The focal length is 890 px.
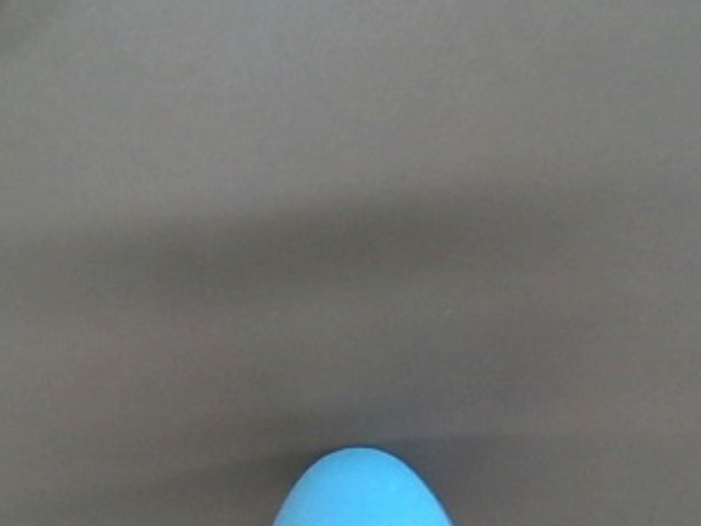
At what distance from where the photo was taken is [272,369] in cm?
34.1

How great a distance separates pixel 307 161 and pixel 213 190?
0.04 meters

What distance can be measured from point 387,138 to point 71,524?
0.653 feet

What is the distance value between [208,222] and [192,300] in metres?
0.03

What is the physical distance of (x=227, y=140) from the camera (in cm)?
32.3

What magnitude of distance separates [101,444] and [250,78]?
0.15 meters

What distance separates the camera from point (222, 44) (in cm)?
31.6

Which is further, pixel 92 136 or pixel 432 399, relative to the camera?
pixel 432 399

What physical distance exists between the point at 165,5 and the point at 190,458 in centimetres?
17.0

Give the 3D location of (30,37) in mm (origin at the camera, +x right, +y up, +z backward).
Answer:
(-112, 78, -314)

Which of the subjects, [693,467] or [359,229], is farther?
[693,467]

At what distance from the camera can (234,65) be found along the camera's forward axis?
0.32 m

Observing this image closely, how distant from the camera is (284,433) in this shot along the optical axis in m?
0.35

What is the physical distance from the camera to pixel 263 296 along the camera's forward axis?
33.5cm

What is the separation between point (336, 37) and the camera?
317 mm

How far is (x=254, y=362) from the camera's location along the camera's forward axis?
34.0 cm

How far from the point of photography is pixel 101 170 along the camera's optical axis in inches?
12.74

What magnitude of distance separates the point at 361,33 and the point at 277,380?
0.13m

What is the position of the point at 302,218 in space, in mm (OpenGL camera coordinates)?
(-18, 16, -329)

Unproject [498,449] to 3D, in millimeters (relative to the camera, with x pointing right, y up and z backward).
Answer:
(59, -75, -350)

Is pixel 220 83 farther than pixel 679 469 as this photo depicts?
No
